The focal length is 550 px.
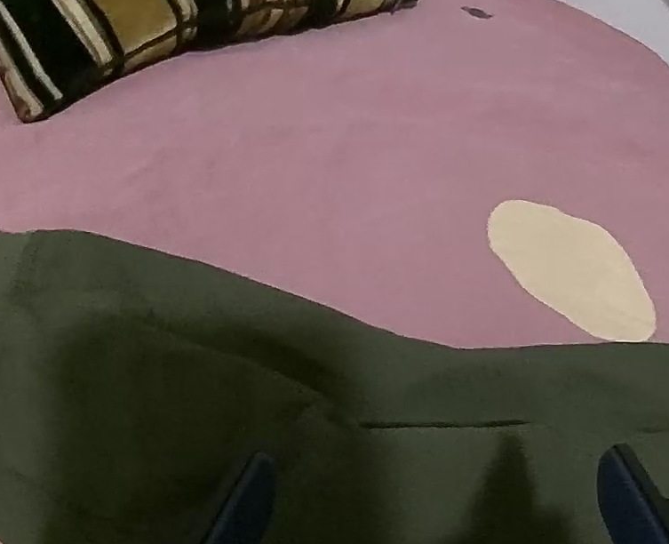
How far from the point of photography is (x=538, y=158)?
0.338 m

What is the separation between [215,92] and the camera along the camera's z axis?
0.325 metres

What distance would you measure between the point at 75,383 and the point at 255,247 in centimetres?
11.1

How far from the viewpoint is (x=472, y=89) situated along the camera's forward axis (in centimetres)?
39.1

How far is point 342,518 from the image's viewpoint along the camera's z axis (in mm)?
133

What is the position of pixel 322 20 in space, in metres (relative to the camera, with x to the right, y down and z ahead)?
(-0.018, -0.215, 0.433)

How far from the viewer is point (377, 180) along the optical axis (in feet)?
0.942

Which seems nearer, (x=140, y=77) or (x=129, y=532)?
(x=129, y=532)

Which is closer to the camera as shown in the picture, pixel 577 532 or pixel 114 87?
pixel 577 532

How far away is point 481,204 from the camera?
29.0 centimetres

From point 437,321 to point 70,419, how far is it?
0.493ft

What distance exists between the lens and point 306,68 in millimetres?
368

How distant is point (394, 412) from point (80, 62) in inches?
11.00

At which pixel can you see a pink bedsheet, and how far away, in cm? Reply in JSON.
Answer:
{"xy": [298, 147], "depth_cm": 29.7}

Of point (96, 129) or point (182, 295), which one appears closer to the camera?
point (182, 295)

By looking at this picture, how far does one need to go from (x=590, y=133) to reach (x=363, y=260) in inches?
9.96

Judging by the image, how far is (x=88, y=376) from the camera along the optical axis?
5.76 inches

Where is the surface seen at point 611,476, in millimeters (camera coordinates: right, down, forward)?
(56, 42, 96)
